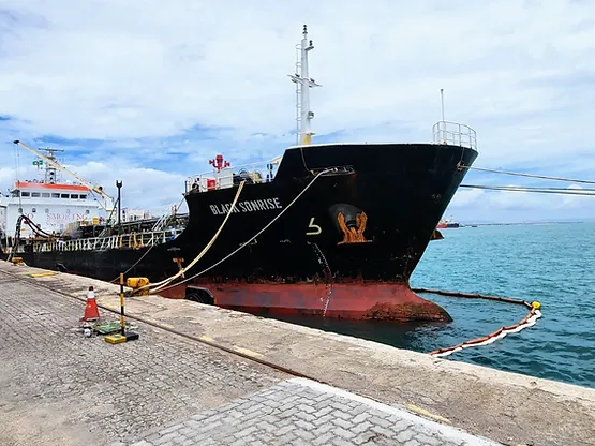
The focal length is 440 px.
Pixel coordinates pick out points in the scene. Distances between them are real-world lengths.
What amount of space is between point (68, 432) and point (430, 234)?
32.1ft

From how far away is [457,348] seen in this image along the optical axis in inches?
343

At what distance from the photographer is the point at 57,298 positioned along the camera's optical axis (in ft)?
37.9

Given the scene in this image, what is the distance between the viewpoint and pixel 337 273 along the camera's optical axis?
1159cm

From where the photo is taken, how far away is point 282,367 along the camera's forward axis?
4.93m

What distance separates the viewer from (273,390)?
4.30 metres

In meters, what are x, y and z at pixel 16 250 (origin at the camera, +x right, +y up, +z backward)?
(-17.29, -1.69, -28.79)

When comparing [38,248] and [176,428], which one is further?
[38,248]

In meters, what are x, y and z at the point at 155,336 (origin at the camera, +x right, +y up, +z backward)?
(-2.12, -1.71, -6.88)

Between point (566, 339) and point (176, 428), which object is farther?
point (566, 339)

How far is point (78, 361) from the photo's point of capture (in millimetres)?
5748

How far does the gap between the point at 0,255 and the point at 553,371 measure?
3672 cm

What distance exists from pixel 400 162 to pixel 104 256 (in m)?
13.9

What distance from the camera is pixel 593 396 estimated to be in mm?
3790

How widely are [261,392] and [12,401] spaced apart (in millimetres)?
2422

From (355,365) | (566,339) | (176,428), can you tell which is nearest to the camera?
(176,428)

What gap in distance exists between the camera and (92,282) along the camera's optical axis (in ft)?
46.8

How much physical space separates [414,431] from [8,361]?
5.25 m

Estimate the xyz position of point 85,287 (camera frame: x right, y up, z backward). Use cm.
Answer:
(-613, -188, -1336)

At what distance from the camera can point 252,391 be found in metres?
4.33

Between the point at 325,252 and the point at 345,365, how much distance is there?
21.6 ft

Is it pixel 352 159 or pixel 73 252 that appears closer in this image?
pixel 352 159

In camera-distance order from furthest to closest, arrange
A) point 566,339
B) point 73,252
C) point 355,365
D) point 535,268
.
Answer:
1. point 535,268
2. point 73,252
3. point 566,339
4. point 355,365
